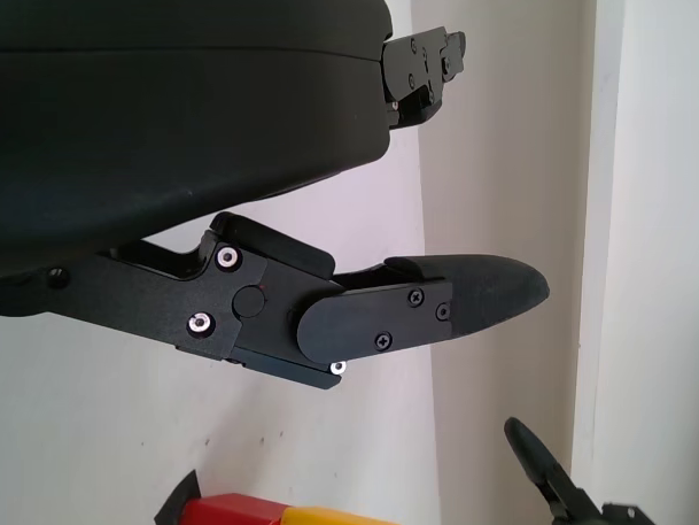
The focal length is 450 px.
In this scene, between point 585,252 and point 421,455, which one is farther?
point 421,455

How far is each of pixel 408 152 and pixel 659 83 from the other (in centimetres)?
25.2

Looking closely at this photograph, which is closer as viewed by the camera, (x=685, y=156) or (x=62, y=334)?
(x=62, y=334)

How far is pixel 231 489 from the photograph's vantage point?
9.56 inches

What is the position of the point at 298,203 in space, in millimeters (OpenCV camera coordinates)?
(-32, -37, 284)

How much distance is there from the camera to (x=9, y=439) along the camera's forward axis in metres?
0.14

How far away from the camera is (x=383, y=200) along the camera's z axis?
396 millimetres

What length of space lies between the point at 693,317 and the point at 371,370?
382mm

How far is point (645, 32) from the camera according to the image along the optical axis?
16.33 inches

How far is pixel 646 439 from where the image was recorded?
570 millimetres

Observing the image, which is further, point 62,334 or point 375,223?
point 375,223

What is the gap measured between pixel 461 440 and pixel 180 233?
496 millimetres

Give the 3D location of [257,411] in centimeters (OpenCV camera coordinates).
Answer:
(-5.3, 8.6, 26.2)

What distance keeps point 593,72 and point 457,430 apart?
0.43 m

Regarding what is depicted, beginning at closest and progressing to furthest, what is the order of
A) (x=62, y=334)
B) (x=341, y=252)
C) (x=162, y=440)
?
1. (x=62, y=334)
2. (x=162, y=440)
3. (x=341, y=252)

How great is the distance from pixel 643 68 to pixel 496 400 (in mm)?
382

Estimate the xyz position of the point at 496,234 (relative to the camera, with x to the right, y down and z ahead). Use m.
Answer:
(0.150, -0.028, 0.458)

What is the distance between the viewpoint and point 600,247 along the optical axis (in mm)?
408

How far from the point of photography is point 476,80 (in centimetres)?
41.4

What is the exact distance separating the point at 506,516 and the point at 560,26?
59.2cm

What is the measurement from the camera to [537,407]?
51.6 cm

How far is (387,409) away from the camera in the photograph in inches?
17.40

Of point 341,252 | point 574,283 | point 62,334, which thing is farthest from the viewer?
point 574,283
